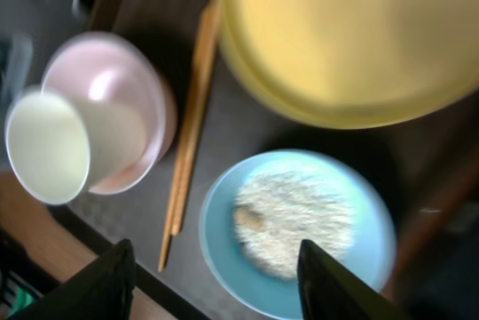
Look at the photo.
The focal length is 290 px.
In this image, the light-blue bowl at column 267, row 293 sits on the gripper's right.
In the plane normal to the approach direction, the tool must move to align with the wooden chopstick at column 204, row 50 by 0.008 metres left and 0.054 metres up.
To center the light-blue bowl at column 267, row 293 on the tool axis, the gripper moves 0.043 metres right and 0.120 metres down.
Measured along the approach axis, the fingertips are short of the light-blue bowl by 0.091 metres.
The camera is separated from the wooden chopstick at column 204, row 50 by 0.232 metres.
